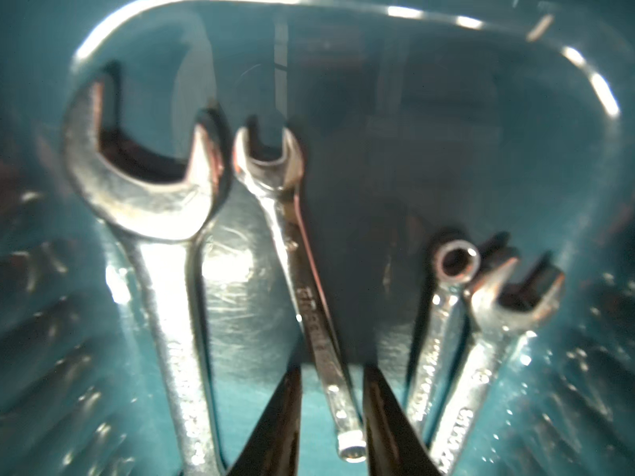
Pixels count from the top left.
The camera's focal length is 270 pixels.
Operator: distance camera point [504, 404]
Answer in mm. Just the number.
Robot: 93
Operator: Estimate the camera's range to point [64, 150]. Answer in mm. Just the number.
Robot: 65
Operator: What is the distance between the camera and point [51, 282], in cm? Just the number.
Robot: 7.6
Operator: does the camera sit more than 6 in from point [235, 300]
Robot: No
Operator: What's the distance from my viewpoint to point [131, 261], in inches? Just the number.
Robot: 3.0
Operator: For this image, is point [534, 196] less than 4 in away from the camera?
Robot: Yes
